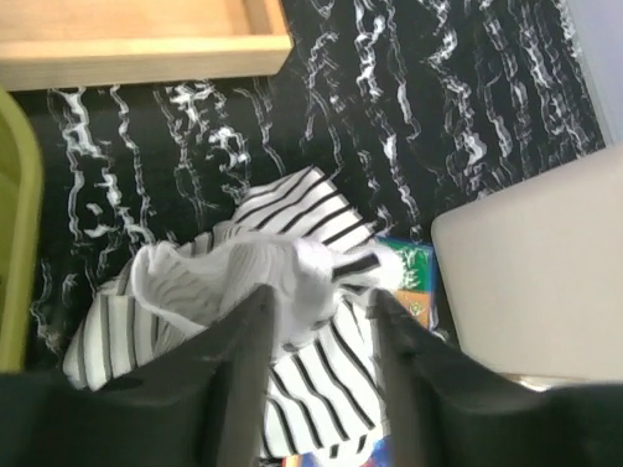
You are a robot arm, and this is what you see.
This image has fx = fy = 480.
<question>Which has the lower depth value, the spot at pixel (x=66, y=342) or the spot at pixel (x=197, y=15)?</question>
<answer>spot at pixel (x=66, y=342)</answer>
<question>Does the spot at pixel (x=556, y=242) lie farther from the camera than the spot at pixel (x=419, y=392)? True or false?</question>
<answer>True.</answer>
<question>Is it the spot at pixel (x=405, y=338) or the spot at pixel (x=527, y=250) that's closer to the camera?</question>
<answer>spot at pixel (x=405, y=338)</answer>
